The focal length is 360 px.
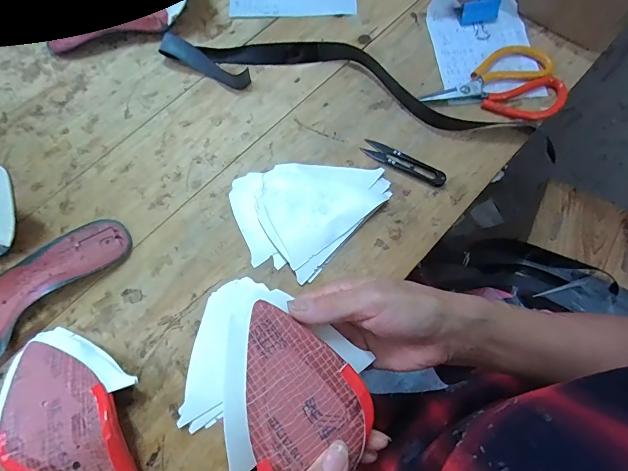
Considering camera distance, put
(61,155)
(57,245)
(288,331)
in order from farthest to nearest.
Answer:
(61,155), (57,245), (288,331)

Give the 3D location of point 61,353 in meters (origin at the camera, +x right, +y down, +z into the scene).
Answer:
(-0.238, 0.111, 0.343)

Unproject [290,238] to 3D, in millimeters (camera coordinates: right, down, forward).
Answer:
(-26, 3, 397)

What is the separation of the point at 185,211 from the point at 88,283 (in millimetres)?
127

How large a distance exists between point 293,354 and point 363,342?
0.197 feet

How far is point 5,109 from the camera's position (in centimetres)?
46.6

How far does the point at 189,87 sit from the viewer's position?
47.6 centimetres

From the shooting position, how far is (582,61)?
0.489 metres

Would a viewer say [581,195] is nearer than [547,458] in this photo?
No

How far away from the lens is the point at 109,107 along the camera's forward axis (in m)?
0.468

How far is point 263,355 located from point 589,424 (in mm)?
191

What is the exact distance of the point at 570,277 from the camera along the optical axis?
58.2 cm

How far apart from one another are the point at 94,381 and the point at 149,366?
0.169ft

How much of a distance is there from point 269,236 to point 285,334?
16.3 centimetres

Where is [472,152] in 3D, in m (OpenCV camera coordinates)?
(0.190, -0.099, 0.437)

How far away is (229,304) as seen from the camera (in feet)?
1.254

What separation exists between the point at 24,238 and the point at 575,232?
31.94 inches

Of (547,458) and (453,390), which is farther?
(453,390)

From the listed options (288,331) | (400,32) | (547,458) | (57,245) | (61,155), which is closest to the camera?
(547,458)

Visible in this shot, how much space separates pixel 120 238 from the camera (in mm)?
404

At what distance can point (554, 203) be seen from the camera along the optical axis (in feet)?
2.112

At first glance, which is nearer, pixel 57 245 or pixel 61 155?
pixel 57 245

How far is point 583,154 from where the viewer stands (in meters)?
0.862
